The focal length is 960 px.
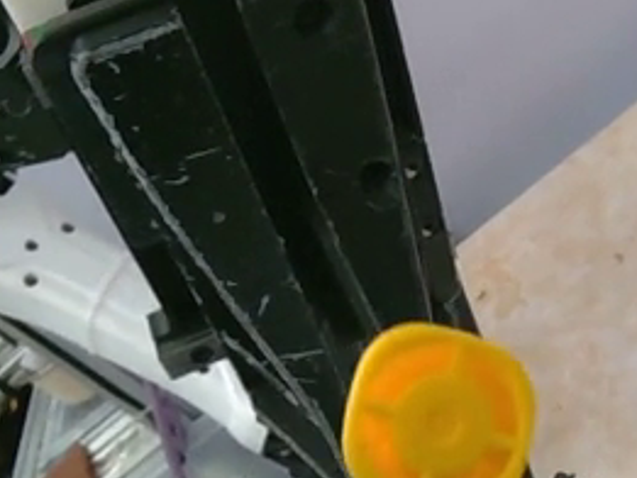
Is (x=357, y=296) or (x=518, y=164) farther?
(x=518, y=164)

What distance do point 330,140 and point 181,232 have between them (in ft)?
0.109

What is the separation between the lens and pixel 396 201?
0.191 metres

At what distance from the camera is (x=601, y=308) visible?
2.028 ft

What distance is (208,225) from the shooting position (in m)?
0.187

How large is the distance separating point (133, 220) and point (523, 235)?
22.20 inches

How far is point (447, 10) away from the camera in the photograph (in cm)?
76.0

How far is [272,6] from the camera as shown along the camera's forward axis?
0.179 m

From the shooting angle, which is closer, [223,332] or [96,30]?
[96,30]

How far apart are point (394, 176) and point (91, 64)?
0.059m

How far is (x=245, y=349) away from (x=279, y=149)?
51mm

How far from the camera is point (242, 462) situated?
0.810 meters

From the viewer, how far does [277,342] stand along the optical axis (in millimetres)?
186

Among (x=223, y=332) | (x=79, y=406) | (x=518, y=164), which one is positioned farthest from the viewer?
(x=79, y=406)

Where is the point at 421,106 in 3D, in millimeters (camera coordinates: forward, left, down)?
(798, -85, -107)

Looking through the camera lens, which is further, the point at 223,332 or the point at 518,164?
the point at 518,164

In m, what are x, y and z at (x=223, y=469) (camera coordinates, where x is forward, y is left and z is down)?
(0.825, 0.082, 0.200)

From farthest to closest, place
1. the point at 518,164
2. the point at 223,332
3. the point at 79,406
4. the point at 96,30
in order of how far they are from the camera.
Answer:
the point at 79,406
the point at 518,164
the point at 223,332
the point at 96,30

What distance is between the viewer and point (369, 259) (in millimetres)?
188

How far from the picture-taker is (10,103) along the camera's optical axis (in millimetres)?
313

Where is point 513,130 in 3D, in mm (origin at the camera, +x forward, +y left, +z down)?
(813, -166, -91)

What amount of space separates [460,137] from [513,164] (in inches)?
2.19
